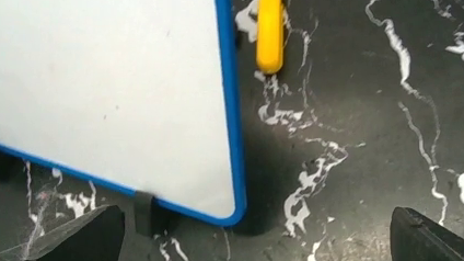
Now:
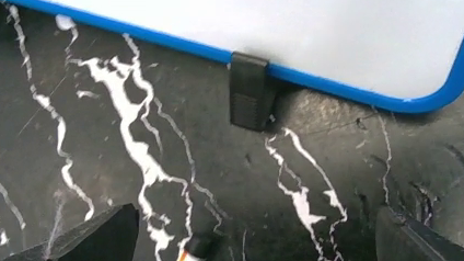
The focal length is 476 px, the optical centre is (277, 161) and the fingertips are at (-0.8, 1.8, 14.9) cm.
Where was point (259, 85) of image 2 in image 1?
[148, 209]
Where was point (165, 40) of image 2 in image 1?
[106, 183]
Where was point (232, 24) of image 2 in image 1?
[136, 175]
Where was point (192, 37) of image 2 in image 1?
[118, 181]
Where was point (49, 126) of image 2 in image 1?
[35, 233]
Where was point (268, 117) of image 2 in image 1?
[162, 231]
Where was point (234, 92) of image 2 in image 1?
[137, 213]
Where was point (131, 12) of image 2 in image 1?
[89, 167]
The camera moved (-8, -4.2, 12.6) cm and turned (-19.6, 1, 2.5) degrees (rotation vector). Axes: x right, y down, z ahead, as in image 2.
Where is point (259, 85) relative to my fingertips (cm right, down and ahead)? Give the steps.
Match in image 1: (148, 209)
Lens distortion: small
With the camera's turn undone = (148, 209) rotated by (19.6, -1, -2.5) degrees = (135, 50)
Parallax in x = 135 - 259 = -124 px
Pixels from centre = 135 - 277 = -142 px
Depth = (focal length × move right - pixels from centre × move ahead) / parallax = (476 × (-8) - (-142) × 12.6) / (-124) = (-3808 - (-1789.2)) / (-124) = -2018.8 / (-124) = 16.3 cm
Right of the camera = (x - centre x) × depth / focal length = (259 - 277) × 16.3 / 476 = -0.6 cm
Down from the camera = (y - centre y) × depth / focal length = (85 - 161) × 16.3 / 476 = -2.6 cm
From the fingertips = (right, down, depth) - fingertips = (-0.6, -2.6, 16.3) - (-0.8, 1.8, 14.9) = (0.2, -4.4, 1.4) cm
Between the fingers? no
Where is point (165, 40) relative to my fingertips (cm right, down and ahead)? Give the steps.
Match in image 1: (106, 183)
Lens distortion: small
With the camera's turn undone = (106, 183) rotated by (19.6, -1, -2.5) degrees = (87, 24)
Parallax in x = 87 - 165 = -78 px
Pixels from centre = 87 - 277 = -190 px
Depth = (focal length × move right - pixels from centre × move ahead) / parallax = (476 × (-8) - (-190) × 12.6) / (-78) = (-3808 - (-2394)) / (-78) = -1414 / (-78) = 18.1 cm
Right of the camera = (x - centre x) × depth / focal length = (165 - 277) × 18.1 / 476 = -4.3 cm
Down from the camera = (y - centre y) × depth / focal length = (40 - 161) × 18.1 / 476 = -4.6 cm
From the fingertips = (right, down, depth) - fingertips = (-4.3, -4.6, 18.1) - (-0.8, 1.8, 14.9) = (-3.5, -6.4, 3.2) cm
Between the fingers? no
